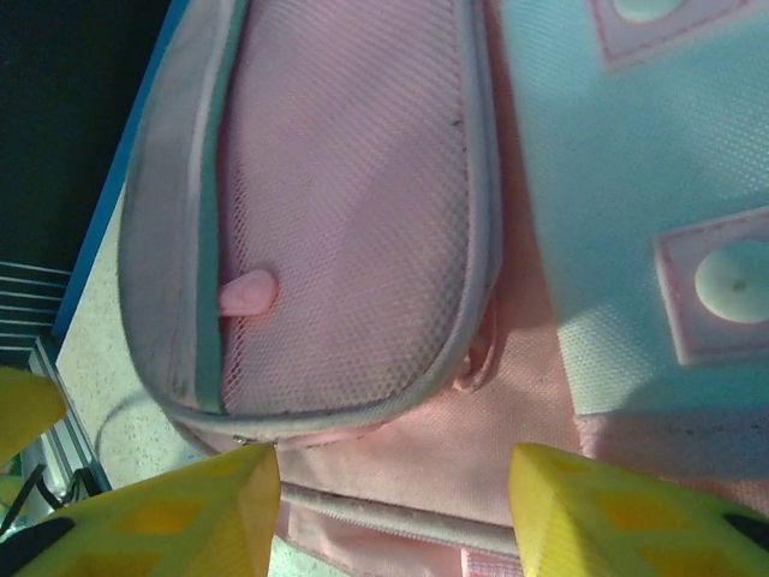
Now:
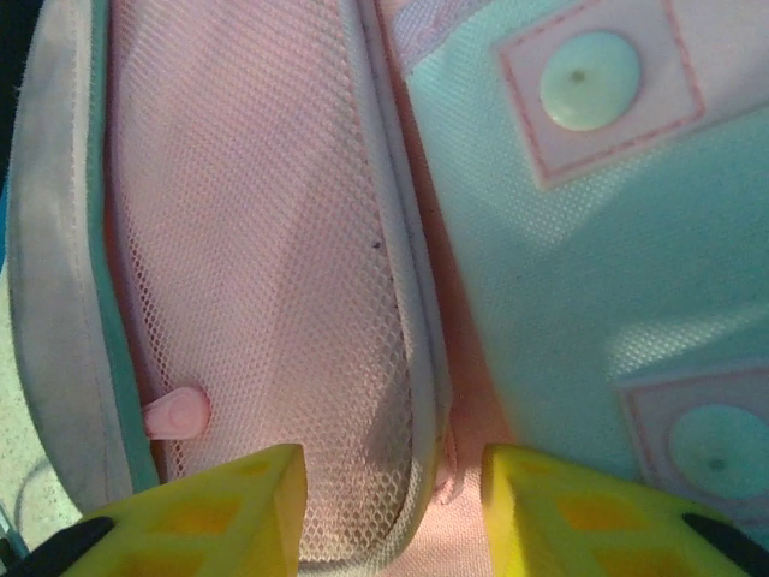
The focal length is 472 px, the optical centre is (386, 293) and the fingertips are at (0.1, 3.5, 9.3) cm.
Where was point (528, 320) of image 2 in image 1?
[578, 188]
